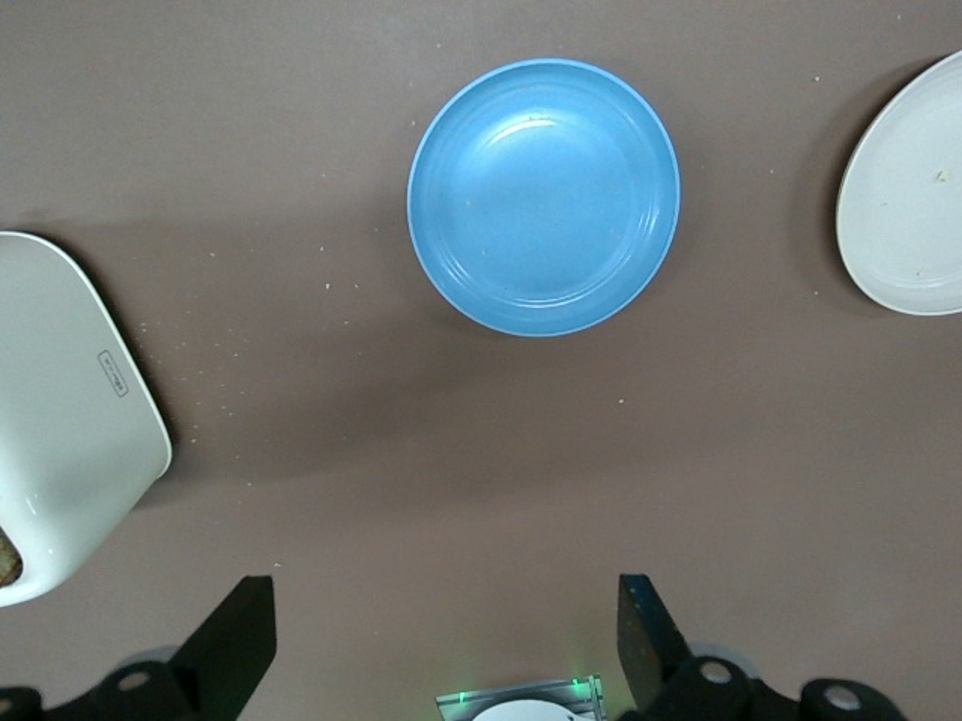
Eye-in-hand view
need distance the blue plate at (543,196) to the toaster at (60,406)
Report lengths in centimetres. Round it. ~37 centimetres.
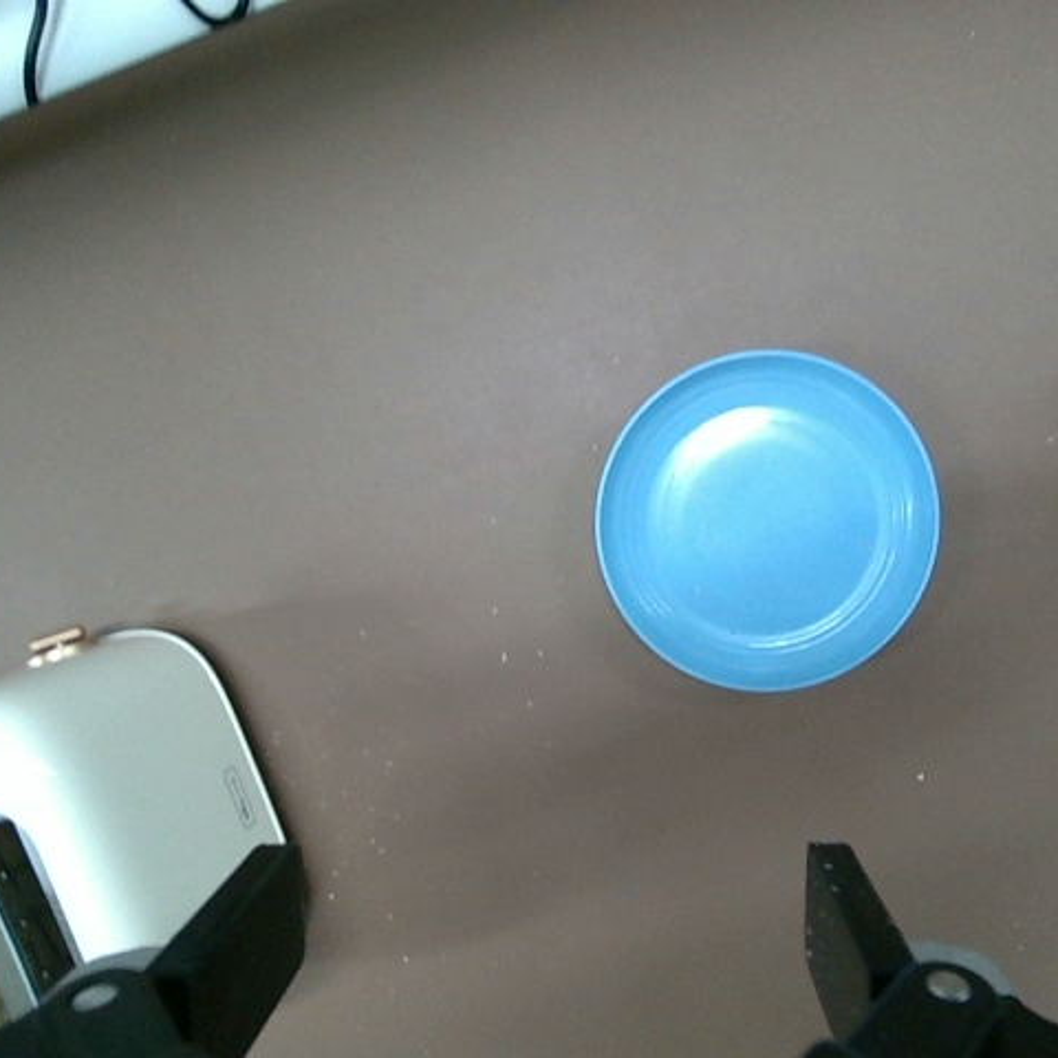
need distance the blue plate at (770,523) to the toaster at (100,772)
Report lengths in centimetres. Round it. ~38 centimetres.
